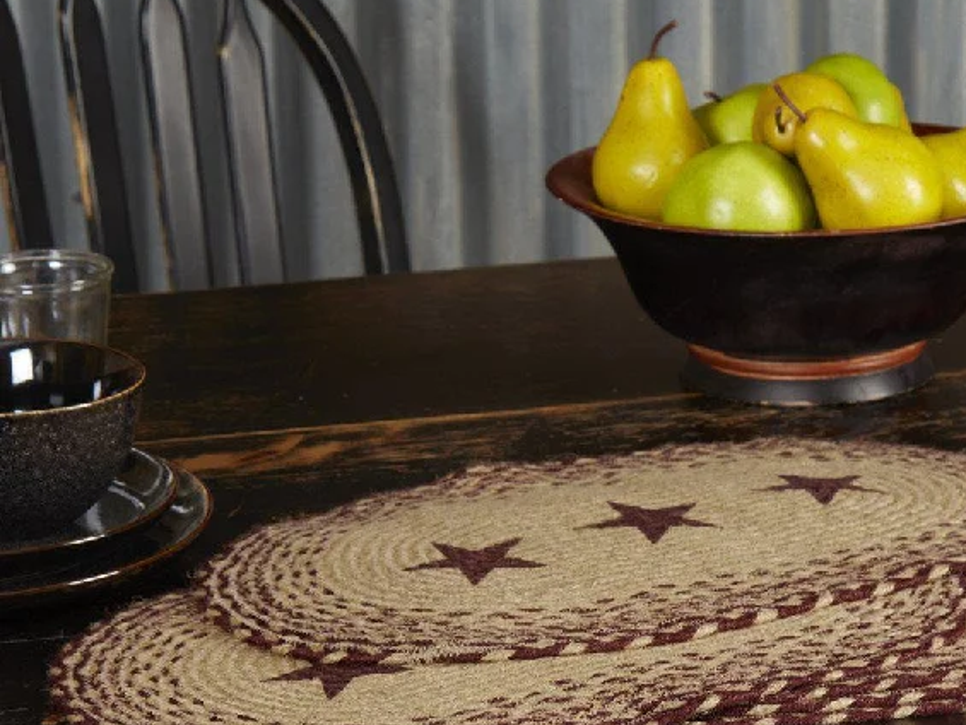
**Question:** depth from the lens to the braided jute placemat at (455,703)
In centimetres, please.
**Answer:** 131.9 cm

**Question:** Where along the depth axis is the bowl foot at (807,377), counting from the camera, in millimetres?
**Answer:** 1681 mm

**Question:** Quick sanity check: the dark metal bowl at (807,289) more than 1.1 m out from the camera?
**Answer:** yep

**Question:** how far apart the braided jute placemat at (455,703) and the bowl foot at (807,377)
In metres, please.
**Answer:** 0.431 m

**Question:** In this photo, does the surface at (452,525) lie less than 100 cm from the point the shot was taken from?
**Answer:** nope

